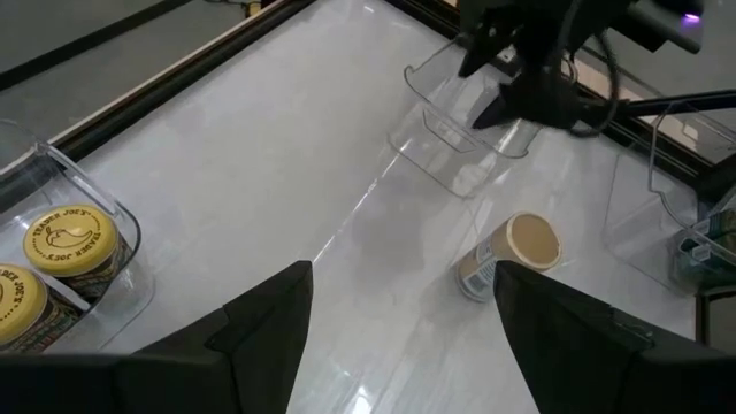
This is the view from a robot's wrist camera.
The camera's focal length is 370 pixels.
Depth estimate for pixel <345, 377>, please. 35.0 cm.
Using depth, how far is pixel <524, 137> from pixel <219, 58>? 46.6 cm.
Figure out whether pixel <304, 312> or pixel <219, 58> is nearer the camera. Pixel <304, 312>.
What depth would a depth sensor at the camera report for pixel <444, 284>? 42.5 cm.
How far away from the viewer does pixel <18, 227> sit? 33.9 cm.
